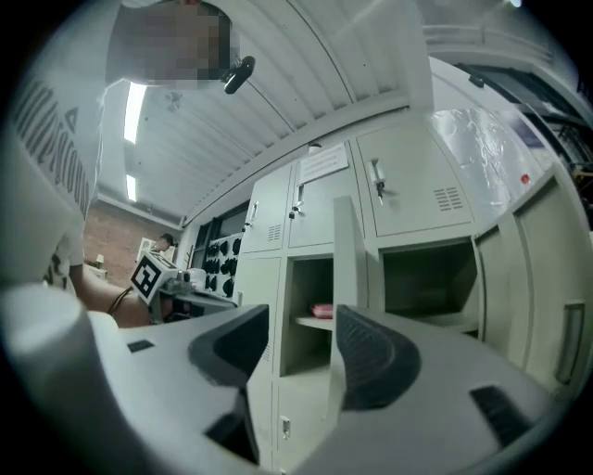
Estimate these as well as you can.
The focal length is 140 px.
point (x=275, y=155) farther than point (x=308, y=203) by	3.6 ft.
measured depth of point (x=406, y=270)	1.8 ft.
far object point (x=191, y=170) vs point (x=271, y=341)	Point (x=191, y=170).
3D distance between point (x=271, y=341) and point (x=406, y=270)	2.1 ft.
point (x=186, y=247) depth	10.7 ft.
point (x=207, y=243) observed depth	9.6 ft.
